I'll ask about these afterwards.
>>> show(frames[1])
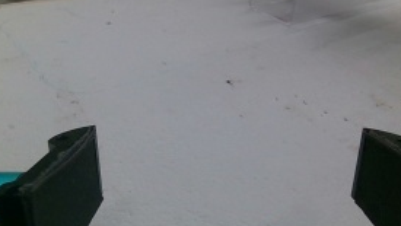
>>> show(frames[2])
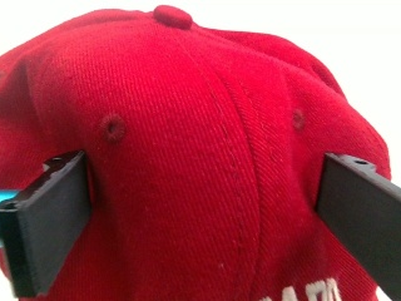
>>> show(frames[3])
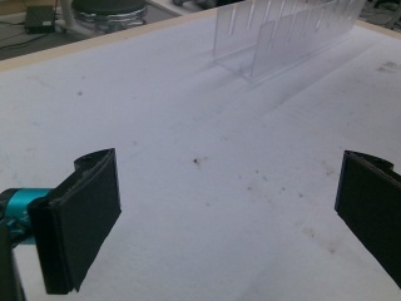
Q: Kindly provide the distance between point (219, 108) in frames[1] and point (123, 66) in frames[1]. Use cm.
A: roughly 9.5 cm
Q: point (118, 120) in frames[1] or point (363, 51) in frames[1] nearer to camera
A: point (118, 120) in frames[1]
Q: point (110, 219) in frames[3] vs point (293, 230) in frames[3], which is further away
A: point (293, 230) in frames[3]
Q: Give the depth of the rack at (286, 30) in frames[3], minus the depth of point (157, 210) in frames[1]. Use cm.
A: 19.0 cm
